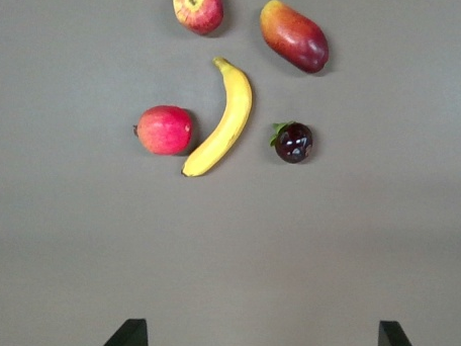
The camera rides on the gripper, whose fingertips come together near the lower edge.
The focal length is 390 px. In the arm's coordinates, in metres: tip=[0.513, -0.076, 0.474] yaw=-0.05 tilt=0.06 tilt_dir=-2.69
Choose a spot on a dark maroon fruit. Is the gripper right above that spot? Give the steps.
Dark maroon fruit: at (291, 140)
Spot straight below the gripper: (297, 195)
Gap right in the picture: about -0.005 m
Gap up in the picture: about 0.090 m
Picture right, in the arm's axes = (cos(yaw), sin(yaw)) = (cos(-0.05), sin(-0.05)) = (0.999, -0.050)
Picture up, in the arm's axes = (-sin(yaw), cos(yaw)) = (0.050, 0.999)
Move = gap right * picture right + gap up * picture up = -0.005 * (0.999, -0.050) + 0.090 * (0.050, 0.999) = (0.000, 0.090) m
New position = tip + move = (0.513, -0.076) + (0.000, 0.090) = (0.513, 0.014) m
Length of the move = sqrt(0.000^2 + 0.090^2) = 0.090 m
Lined up (within 0.02 m)? 0.090 >= 0.02, so no
